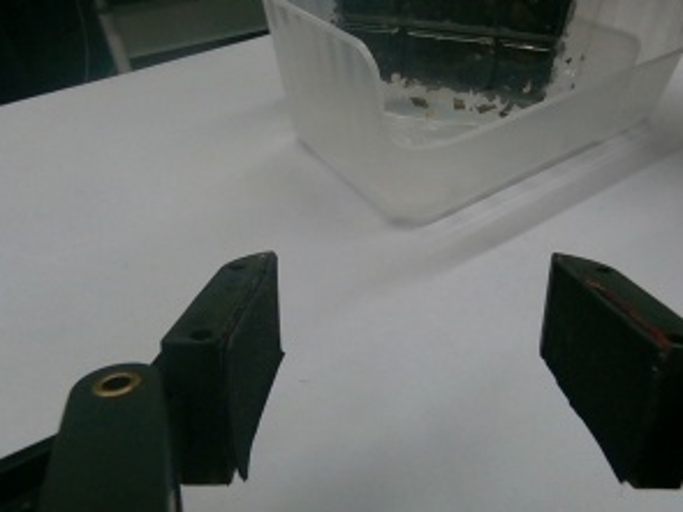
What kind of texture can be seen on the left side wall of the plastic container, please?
Vertical ridges
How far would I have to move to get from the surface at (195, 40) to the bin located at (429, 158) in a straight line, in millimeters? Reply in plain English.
About 1599 mm.
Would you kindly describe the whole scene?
A dark two-jaw gripper is held open over a plain white surface. Beyond it sits a translucent plastic container with a low cut-out in its side, holding something dark with small flakes around it. The background at the upper left is dark.
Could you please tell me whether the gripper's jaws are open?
Yes, they are open.
